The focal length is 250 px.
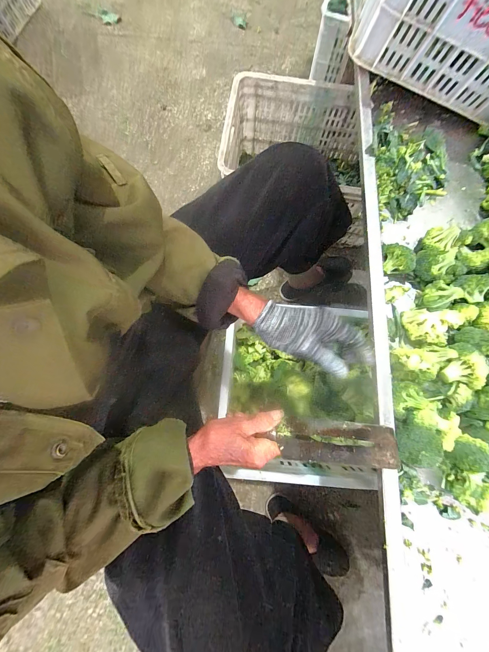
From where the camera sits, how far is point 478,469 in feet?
1.114

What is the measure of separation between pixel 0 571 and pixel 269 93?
1020mm

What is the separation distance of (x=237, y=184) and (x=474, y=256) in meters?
0.402

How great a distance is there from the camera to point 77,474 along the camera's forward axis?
0.300 metres

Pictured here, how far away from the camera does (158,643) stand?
0.905 feet

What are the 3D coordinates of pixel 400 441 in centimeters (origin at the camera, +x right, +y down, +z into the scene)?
(21.9, 16.2, 35.5)

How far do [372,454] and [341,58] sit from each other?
113.4 centimetres

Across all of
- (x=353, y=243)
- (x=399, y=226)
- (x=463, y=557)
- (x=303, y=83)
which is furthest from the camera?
(x=353, y=243)

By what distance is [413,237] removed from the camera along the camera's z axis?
0.462 metres

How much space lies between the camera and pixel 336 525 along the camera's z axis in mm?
670

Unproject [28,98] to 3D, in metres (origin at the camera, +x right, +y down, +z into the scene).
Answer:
(-0.120, -0.127, 0.141)

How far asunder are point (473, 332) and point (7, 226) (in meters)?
0.543

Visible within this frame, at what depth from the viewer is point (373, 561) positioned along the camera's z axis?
665mm

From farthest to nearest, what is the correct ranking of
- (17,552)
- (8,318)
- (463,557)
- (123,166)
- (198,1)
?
(198,1) > (463,557) > (123,166) > (17,552) > (8,318)

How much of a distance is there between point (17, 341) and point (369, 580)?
3.079 feet

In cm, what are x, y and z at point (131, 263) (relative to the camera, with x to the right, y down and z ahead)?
(-13.9, -7.7, 31.2)

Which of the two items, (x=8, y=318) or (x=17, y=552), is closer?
(x=8, y=318)

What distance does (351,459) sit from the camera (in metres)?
0.299

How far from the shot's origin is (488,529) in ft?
1.173

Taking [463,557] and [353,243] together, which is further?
[353,243]

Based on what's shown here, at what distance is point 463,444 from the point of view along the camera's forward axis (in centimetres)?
35.4

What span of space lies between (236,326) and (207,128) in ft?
2.581

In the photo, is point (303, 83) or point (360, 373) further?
point (303, 83)
